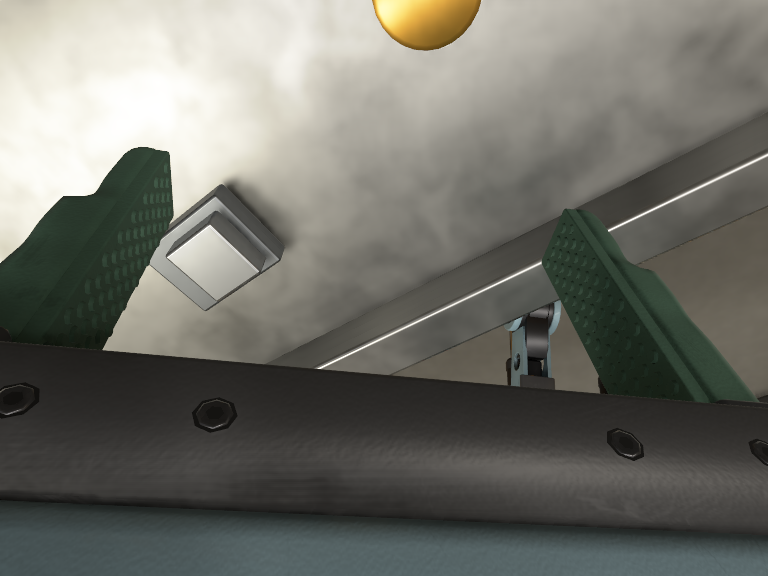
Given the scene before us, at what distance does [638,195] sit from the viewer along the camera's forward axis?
0.41 meters

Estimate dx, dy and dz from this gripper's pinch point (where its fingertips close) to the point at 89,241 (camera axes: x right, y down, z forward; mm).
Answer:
(-53, 13, -51)

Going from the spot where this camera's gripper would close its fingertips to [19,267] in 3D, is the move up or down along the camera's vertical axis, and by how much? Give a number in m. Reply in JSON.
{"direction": "down", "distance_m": 0.019}

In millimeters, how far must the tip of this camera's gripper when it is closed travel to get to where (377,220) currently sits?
315

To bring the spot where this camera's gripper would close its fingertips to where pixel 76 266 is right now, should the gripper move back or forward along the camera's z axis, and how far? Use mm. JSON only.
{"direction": "back", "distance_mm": 57}

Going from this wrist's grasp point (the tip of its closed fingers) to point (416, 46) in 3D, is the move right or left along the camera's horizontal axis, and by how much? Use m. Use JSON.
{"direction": "right", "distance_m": 0.027}

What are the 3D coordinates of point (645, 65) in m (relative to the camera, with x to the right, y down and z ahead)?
(0.193, -0.164, 0.385)

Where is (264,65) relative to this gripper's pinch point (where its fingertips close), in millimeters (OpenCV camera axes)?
(-86, -144, 239)

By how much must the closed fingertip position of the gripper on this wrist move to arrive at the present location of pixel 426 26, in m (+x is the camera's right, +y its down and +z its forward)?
(0.033, -0.161, 0.214)

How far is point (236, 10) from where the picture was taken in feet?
1.21

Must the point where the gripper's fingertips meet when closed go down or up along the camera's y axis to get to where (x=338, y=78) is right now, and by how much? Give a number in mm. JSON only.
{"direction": "up", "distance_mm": 136}

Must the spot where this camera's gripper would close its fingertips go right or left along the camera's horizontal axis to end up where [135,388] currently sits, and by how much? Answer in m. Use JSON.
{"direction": "left", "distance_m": 0.025}

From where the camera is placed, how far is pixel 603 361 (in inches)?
4.93

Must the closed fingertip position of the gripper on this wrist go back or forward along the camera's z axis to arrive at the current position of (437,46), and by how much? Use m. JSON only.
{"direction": "forward", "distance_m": 0.223}

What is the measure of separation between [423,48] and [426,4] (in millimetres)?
28

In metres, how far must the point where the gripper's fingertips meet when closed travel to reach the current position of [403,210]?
0.31

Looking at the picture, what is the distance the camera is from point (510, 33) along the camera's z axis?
37.4cm

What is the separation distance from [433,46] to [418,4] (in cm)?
2.9

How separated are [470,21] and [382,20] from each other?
2.41 inches

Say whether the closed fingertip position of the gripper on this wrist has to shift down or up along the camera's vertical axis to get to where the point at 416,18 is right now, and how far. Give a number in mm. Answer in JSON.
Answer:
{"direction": "up", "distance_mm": 165}
